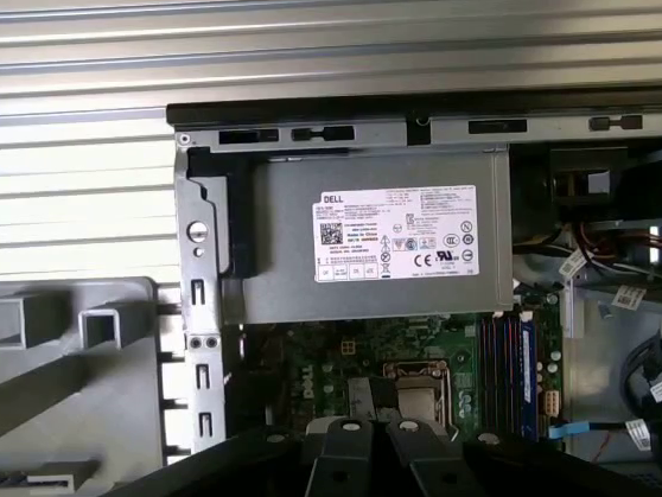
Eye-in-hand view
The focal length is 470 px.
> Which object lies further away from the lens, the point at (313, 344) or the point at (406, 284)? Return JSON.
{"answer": "point at (313, 344)"}
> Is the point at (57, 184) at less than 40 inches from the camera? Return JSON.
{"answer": true}
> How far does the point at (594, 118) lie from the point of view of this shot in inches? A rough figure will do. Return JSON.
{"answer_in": 8}
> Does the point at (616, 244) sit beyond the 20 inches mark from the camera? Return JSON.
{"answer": false}
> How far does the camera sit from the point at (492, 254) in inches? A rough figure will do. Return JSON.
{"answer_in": 9}
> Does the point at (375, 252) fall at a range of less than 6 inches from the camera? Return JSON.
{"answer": false}
